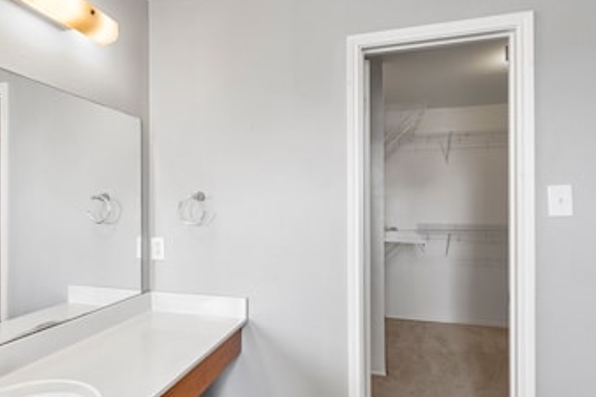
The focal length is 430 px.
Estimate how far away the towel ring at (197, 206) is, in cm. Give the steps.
Opposite edges: (177, 212), (212, 212)
Actual span ≈ 18.0 cm
Span in pixels = 212 - 177 = 35 px
Distance from the camera = focal length · actual span / span in pixels = 430 · 18.0 / 35 = 221.1 cm
